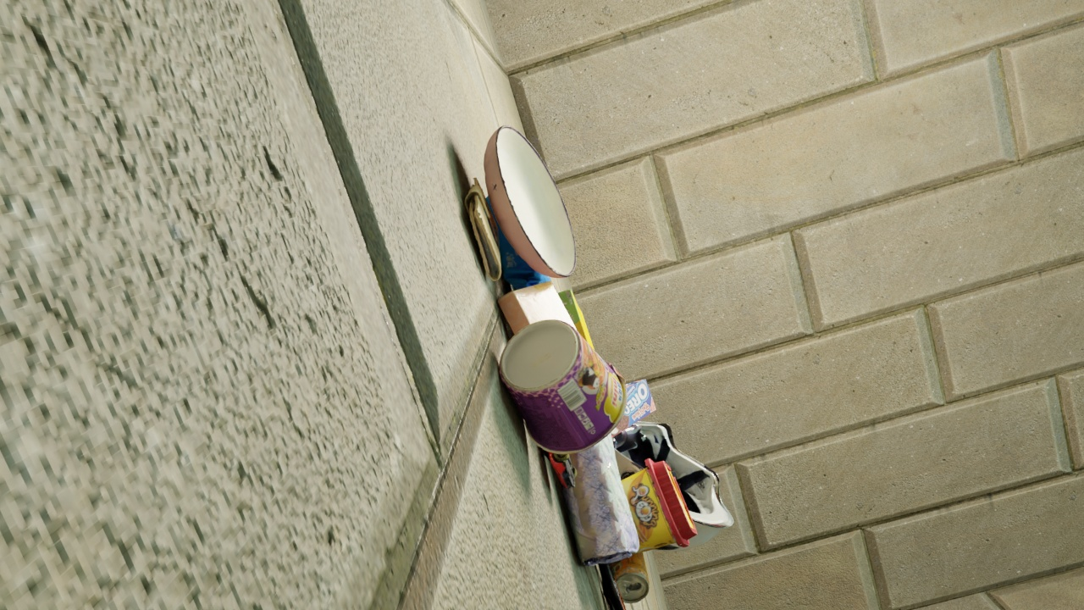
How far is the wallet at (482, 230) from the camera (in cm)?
85.4
